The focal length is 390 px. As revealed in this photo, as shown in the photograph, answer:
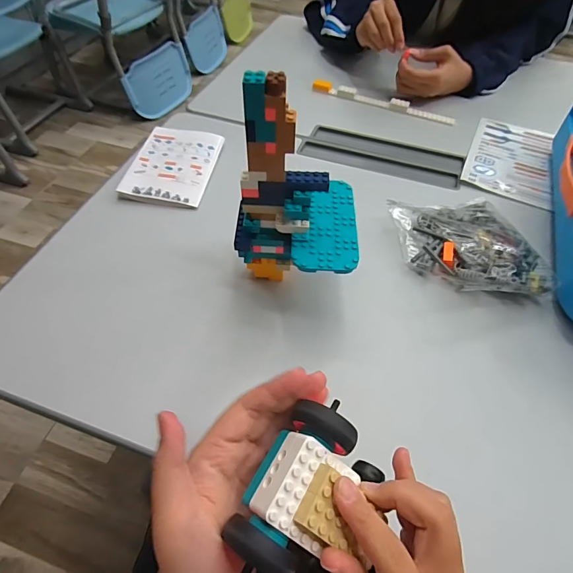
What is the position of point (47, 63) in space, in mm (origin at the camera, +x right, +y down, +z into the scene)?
(-989, -926, 1637)

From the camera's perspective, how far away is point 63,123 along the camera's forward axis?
153.1 centimetres

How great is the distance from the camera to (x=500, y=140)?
624 millimetres

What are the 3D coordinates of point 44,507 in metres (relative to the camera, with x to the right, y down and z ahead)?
(-0.505, 0.462, 0.824)

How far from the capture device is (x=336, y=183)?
430 mm

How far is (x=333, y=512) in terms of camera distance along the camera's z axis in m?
0.210

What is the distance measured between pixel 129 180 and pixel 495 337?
480mm

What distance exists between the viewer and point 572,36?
2087 mm

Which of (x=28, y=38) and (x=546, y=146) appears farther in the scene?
(x=28, y=38)

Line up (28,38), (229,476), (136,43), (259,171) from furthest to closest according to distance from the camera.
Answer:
(136,43), (28,38), (259,171), (229,476)

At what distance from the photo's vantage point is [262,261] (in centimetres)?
42.6

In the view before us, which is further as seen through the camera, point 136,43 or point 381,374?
point 136,43

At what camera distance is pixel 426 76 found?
634 mm

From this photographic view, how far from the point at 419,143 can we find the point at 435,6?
0.344 meters

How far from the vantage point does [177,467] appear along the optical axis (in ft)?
0.666

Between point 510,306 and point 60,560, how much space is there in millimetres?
925

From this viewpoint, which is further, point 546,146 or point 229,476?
point 546,146

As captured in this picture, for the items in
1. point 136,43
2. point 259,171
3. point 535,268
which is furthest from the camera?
point 136,43

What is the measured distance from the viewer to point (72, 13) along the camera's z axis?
138.6cm

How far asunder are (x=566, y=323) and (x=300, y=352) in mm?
291

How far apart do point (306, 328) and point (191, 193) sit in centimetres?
24.6

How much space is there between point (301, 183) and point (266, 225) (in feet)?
0.212

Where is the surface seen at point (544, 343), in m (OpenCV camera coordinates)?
(0.270, 0.060, 0.414)
